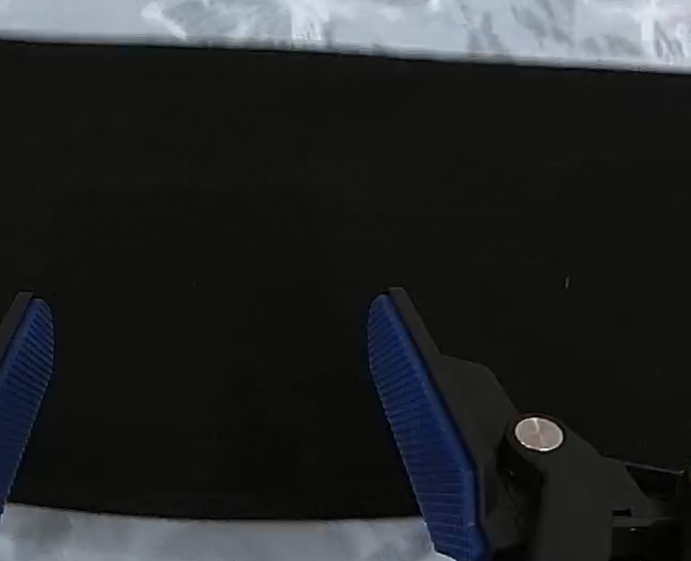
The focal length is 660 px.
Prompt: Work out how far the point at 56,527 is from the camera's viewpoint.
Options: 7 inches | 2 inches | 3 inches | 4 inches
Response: 7 inches

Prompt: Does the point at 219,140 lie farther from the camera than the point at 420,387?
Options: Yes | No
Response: Yes

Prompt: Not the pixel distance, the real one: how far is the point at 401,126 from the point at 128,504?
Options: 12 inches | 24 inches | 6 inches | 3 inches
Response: 6 inches

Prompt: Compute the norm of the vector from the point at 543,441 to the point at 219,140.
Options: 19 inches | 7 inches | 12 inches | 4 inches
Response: 7 inches

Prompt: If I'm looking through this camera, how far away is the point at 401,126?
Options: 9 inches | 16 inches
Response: 9 inches

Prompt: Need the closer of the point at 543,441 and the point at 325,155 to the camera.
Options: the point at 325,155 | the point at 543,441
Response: the point at 543,441

